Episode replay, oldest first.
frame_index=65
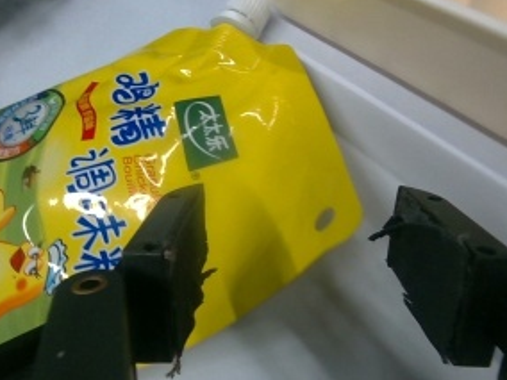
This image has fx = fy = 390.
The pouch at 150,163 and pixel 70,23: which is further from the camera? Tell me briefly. My answer is pixel 70,23.
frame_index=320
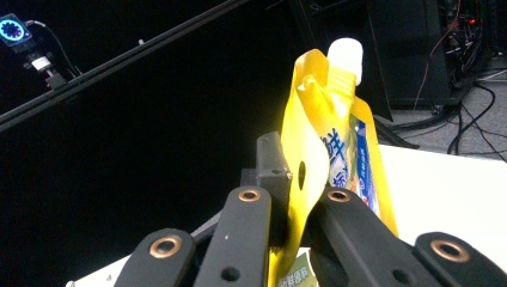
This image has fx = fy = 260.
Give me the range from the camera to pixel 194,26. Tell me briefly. Roughly 40.3 inches from the viewpoint.
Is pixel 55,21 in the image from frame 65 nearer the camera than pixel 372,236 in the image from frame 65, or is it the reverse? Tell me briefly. Looks like pixel 372,236 in the image from frame 65.
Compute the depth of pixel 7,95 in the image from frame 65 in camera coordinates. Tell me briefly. Roughly 9.1 inches.
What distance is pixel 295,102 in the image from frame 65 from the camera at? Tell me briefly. Pixel 295,102 in the image from frame 65 sits about 6.0 inches away.
